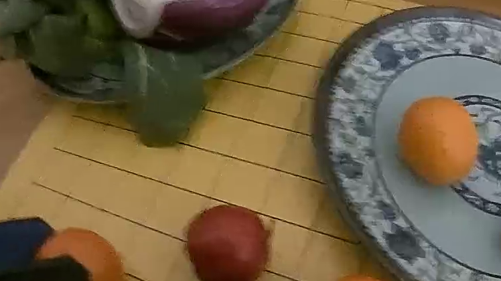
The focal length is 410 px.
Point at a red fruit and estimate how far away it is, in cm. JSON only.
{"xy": [227, 245], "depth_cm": 13.7}
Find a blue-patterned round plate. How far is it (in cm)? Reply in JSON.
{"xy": [104, 87], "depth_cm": 21.1}
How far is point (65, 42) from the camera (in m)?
0.177
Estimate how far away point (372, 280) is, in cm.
12.5
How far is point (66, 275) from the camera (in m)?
0.126
